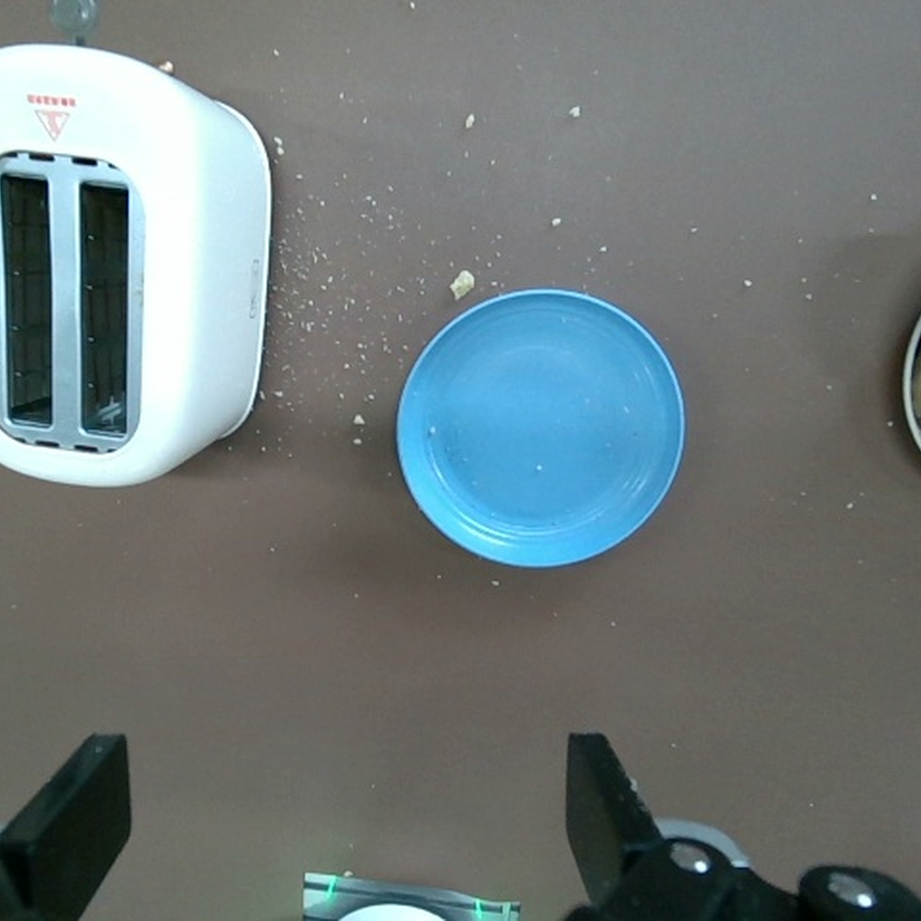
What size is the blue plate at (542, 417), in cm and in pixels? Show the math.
Physical span ≈ 19.7 cm
Edges: (398, 427), (684, 427)
Apparent span = 684 - 398 = 286 px
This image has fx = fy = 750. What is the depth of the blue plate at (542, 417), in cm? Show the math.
Depth = focal length · physical span / apparent span = 750 · 19.7 / 286 = 51.7 cm
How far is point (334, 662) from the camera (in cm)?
61.2
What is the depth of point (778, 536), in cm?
55.1
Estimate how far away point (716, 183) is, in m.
0.487
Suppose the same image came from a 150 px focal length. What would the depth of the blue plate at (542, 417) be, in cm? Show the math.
Depth = focal length · physical span / apparent span = 150 · 19.7 / 286 = 10.3 cm
